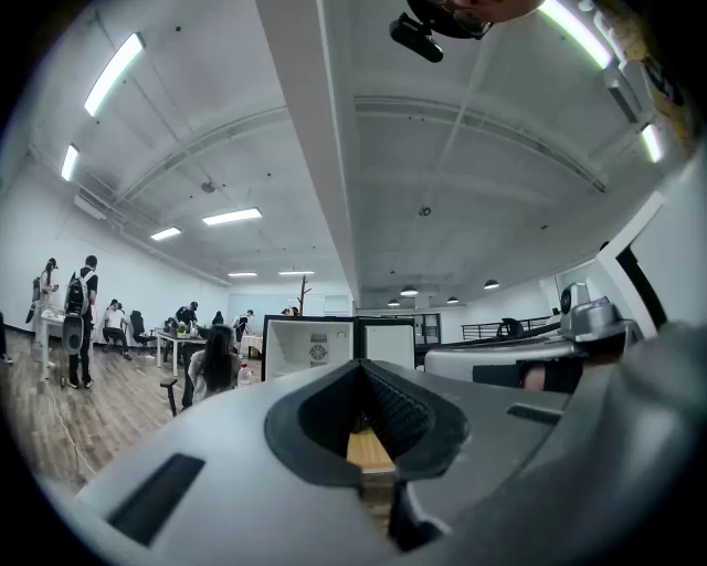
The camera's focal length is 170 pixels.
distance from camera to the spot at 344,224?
1.59 m
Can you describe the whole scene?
A wide fisheye view shows a large white-walled room with a wood-look floor and long ceiling lights. A grey gripper with dark jaws fills the foreground, with an open white-lined box beyond it. Several people stand or sit near tables on the left.
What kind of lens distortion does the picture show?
Strong fisheye distortion
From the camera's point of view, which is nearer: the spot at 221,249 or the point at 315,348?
The point at 315,348
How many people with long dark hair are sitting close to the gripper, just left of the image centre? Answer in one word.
One
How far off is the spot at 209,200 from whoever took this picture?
2.59 m
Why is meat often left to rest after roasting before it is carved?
So it keeps more juices
